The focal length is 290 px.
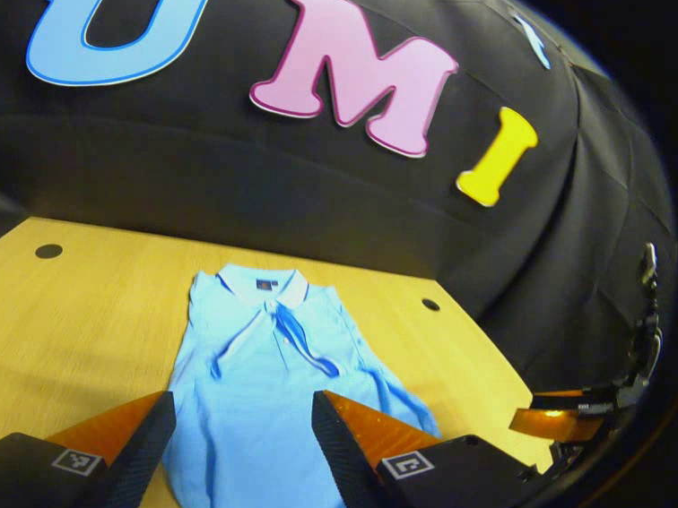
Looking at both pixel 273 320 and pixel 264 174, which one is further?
pixel 264 174

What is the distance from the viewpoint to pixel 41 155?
259 millimetres

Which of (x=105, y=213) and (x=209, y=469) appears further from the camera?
(x=105, y=213)

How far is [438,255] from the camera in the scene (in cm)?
72.6

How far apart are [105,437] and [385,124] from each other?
54.7 cm

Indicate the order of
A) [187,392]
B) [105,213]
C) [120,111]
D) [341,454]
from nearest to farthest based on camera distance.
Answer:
[341,454] → [187,392] → [120,111] → [105,213]

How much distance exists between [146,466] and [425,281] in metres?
0.814

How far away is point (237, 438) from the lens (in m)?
0.213

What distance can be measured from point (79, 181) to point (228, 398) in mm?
476

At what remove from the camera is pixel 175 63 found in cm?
27.8

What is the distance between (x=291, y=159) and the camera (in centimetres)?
45.4

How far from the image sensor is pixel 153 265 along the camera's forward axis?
40.0 cm

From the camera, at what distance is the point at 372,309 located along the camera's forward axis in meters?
0.554

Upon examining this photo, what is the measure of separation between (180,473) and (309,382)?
0.198 m

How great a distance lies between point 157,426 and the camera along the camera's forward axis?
0.082m

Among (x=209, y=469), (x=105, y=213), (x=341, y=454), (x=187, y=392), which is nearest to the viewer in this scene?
(x=341, y=454)

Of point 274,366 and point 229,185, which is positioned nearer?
point 274,366

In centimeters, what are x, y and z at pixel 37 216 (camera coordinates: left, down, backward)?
(59.9, -10.8, -33.8)

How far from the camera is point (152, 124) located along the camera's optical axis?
329mm

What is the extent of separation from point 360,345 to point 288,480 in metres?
0.255

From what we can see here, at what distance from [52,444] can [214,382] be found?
0.251m

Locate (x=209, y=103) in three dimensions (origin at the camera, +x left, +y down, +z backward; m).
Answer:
(0.171, -0.263, -0.344)

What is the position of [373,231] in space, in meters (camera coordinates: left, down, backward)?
(-0.075, -0.054, -0.611)
